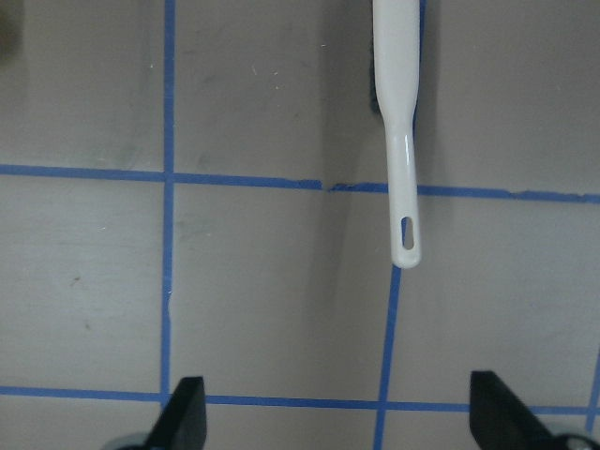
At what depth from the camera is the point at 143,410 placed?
47.8 centimetres

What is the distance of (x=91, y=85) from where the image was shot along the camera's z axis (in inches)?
16.45

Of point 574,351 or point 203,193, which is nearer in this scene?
point 203,193

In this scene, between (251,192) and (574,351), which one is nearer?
(251,192)

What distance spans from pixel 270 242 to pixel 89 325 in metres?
0.212

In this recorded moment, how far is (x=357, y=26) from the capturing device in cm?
41.4

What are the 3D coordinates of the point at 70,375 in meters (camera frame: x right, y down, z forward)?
(-0.249, 0.161, 0.468)

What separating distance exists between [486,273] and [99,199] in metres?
0.406

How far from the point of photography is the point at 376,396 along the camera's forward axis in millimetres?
482

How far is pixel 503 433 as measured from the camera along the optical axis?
0.121 m

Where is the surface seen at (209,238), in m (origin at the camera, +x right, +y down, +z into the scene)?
(-0.094, 0.012, 0.447)

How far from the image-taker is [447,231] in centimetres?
45.2

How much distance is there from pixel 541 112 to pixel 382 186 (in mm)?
174

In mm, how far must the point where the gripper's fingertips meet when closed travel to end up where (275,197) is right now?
297

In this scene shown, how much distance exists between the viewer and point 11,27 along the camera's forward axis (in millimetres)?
407

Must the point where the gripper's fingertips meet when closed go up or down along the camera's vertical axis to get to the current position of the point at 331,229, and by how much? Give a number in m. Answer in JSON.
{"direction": "up", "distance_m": 0.055}

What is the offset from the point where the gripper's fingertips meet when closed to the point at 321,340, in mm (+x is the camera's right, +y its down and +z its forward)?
(9, 65, 309)

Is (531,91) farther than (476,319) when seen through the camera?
No

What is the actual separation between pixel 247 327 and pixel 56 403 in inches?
8.96

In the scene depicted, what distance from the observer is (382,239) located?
0.452m

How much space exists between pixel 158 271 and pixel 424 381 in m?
0.311

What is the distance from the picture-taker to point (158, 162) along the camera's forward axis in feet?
1.417

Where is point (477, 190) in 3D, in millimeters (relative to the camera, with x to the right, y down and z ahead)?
(180, -37, 445)

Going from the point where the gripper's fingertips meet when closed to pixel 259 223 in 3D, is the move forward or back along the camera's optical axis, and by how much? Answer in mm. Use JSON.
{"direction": "forward", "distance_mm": 285}

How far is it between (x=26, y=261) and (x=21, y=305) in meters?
0.049
